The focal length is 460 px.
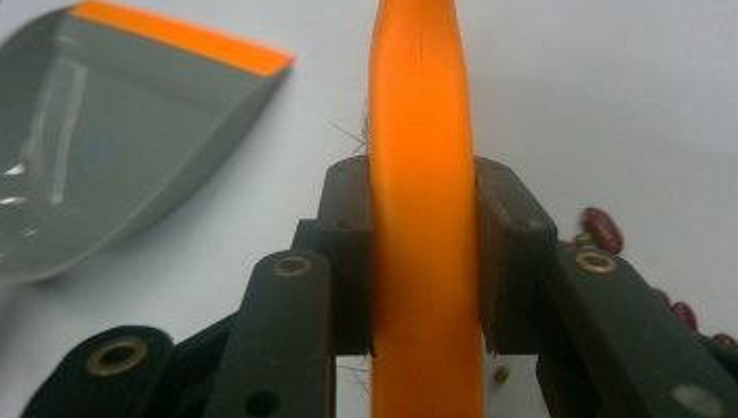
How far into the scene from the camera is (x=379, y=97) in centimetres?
8.3

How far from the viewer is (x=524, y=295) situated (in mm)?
77

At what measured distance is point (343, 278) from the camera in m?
0.077

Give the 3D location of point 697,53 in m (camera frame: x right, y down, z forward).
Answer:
(0.111, -0.053, 0.149)

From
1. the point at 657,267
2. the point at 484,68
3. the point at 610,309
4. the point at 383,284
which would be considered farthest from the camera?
the point at 484,68

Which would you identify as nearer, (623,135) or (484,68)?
(623,135)

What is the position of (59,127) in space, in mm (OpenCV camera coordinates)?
(-172, -46, 258)

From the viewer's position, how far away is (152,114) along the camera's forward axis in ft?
0.767

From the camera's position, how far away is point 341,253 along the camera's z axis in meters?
0.076

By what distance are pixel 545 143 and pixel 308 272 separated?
4.70 inches

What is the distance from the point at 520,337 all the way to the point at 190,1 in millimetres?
256

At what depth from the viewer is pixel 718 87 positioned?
14.4 cm

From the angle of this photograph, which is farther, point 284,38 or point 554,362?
point 284,38

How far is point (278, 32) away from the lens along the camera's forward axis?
0.731 feet

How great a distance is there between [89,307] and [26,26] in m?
0.174

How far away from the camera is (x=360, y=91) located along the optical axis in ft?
0.644

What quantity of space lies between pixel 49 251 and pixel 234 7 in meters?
0.154

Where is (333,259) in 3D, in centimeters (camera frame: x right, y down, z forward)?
(-0.6, 0.8, 7.6)

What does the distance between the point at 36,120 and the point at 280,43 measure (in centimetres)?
15.5

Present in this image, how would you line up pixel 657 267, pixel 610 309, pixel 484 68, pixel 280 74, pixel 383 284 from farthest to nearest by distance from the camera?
pixel 280 74 > pixel 484 68 > pixel 657 267 > pixel 383 284 > pixel 610 309

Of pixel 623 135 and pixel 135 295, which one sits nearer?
pixel 623 135

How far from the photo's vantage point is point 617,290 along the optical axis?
2.57 inches

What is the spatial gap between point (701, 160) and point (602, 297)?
0.109 meters
